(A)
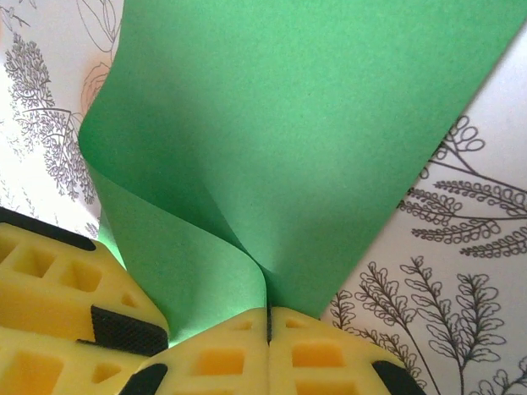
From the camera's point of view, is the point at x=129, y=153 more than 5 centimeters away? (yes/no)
yes
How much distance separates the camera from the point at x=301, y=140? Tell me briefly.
Looks like 7.8 centimeters.
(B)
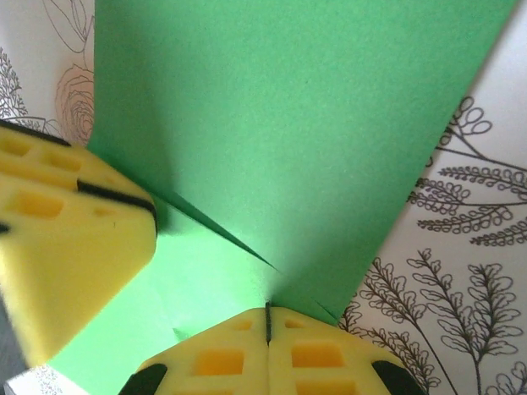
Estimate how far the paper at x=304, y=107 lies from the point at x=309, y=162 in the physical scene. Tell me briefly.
About 1.2 centimeters.
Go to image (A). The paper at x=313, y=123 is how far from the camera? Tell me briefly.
Around 7.5 centimeters.
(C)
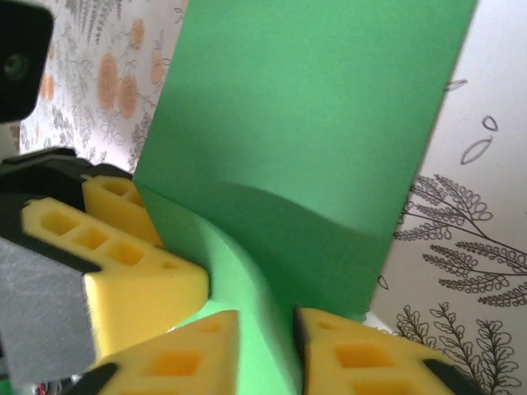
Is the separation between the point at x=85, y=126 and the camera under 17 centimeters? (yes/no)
no
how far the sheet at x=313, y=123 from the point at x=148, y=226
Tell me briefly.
About 7.4 centimeters, straight-line.
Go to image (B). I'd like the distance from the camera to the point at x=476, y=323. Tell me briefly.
6.4 centimeters, roughly.
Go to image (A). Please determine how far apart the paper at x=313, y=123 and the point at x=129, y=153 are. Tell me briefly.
I get 7.3 centimeters.
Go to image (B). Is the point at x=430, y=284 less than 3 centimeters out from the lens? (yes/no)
no
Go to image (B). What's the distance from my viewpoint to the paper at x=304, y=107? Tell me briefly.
Estimated at 7.0 centimeters.
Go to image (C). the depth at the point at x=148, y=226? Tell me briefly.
Looks like 12.9 centimeters.
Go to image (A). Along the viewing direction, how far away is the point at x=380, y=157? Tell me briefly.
I'd say 6.8 centimeters.
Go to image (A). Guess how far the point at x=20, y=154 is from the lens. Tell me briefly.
18.0 centimeters or so.
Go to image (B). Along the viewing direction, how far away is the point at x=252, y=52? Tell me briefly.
7.2 centimeters or so.
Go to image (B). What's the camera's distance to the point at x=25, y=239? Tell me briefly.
6.3 centimeters or so.
